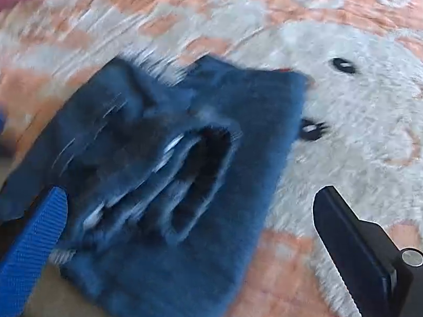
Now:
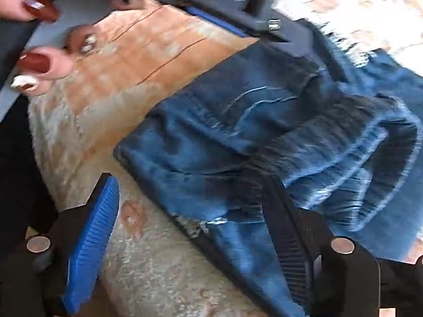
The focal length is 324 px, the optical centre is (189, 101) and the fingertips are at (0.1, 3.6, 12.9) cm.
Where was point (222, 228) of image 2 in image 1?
[69, 263]
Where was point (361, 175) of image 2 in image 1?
[172, 188]
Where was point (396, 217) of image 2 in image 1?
[228, 216]
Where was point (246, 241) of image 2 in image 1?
[92, 270]
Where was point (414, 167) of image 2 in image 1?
[234, 165]
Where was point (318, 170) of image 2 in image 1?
[119, 198]
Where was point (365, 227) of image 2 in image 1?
[189, 236]
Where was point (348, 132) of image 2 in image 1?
[147, 156]
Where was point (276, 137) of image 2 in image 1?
[86, 178]
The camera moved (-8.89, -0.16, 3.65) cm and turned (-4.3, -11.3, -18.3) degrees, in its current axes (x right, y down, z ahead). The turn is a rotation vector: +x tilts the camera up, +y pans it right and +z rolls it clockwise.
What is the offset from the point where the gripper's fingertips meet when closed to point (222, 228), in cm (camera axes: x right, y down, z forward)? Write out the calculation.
Match in image 1: (69, 263)
Lens distortion: too large to triangulate
Estimated depth ≈ 17.5 cm
Right of the camera ≈ 1.8 cm
Down from the camera ≈ 7.3 cm
Offset = (right, down, depth) - fingertips = (1.8, 7.3, 17.5) - (0.1, 3.6, 12.9) = (1.7, 3.7, 4.6) cm
Between the fingers? no
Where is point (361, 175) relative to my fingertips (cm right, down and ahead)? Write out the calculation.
Match in image 1: (172, 188)
Lens distortion: too large to triangulate
Estimated depth ≈ 16.7 cm
Right of the camera ≈ 10.0 cm
Down from the camera ≈ 4.4 cm
Offset = (right, down, depth) - fingertips = (10.0, 4.4, 16.7) - (0.1, 3.6, 12.9) = (9.9, 0.8, 3.8) cm
Between the fingers? no
